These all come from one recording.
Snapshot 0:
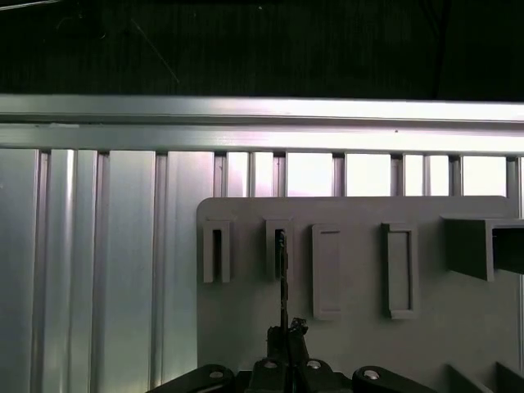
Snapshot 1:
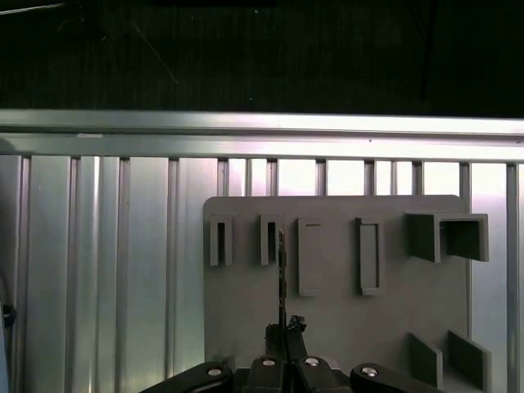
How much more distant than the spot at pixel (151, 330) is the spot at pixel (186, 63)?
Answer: 813 millimetres
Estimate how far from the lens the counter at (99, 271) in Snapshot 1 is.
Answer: 255 millimetres
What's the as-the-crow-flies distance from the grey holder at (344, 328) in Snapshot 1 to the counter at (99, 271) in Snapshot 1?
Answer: 199 millimetres
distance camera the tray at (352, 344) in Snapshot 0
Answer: 208 millimetres
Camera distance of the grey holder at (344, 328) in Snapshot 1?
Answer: 254 millimetres
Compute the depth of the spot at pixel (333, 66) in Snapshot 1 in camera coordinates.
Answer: 1077 millimetres
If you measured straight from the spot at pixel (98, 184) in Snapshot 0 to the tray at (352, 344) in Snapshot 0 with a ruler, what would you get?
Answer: 197 millimetres
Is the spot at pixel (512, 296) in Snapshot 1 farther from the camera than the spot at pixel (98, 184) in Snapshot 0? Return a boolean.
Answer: true
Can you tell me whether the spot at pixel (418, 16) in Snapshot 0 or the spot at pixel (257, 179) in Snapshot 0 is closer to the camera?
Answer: the spot at pixel (257, 179) in Snapshot 0
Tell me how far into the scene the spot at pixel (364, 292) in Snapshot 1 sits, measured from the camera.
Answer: 242 millimetres
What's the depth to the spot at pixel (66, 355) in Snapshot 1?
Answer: 254 millimetres
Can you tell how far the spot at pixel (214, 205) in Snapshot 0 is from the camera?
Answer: 209 millimetres
